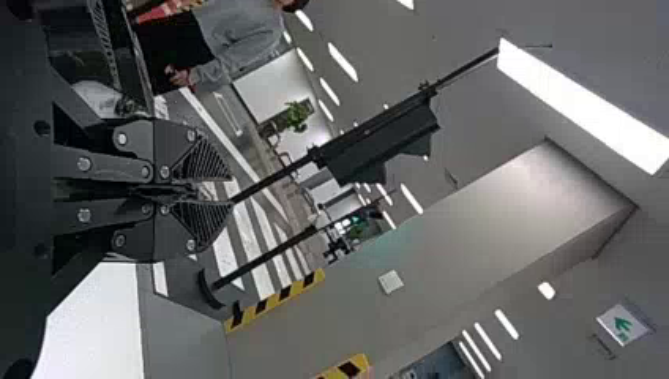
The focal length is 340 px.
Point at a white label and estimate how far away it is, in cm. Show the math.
Location: (625, 327)
Edges: (612, 336), (633, 315)
Span in pixels = sqrt((633 - 612)^2 + (336 - 315)^2) = 30 px
Actual span: about 22.9 cm
Distance from the camera = focal length * actual span / span in pixels = 340 * 22.9 / 30 = 259.5 cm
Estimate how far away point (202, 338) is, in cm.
206.4
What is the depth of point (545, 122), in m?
2.447
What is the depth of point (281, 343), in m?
2.202
